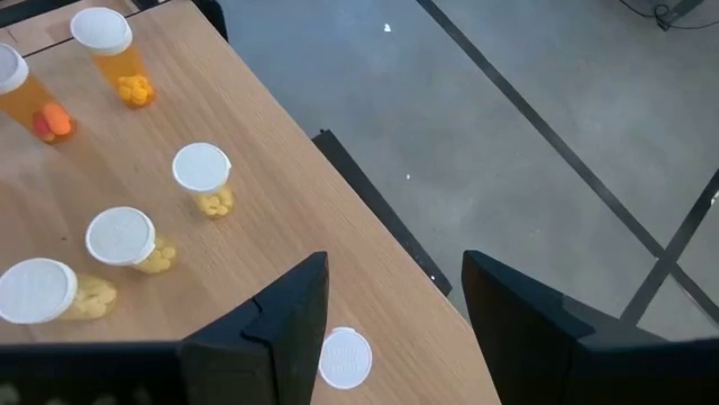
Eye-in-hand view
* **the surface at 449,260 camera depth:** 1.3 m
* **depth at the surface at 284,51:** 1.4 m
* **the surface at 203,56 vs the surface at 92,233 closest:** the surface at 92,233
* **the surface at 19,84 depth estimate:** 0.2 m
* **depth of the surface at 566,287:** 1.4 m
